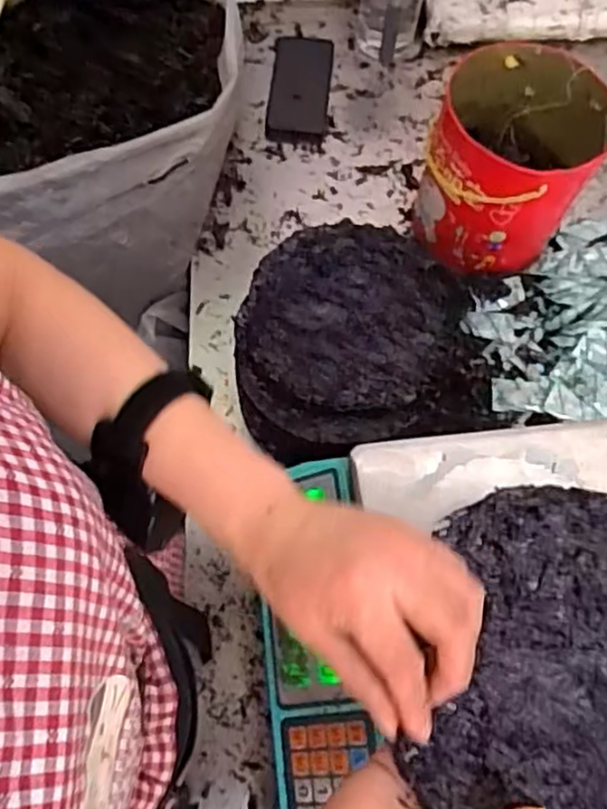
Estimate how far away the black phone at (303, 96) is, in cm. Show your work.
Edge pixels: (301, 36), (294, 143)
Physical size across the line of sight ≈ 14.2 cm
Size in pixels = √((301 − 294)² + (143 − 36)²) = 107 px
Focal length ≈ 720 px
Distance from the camera = focal length × physical size / size in pixels = 720 × 14.2 / 107 = 95.6 cm
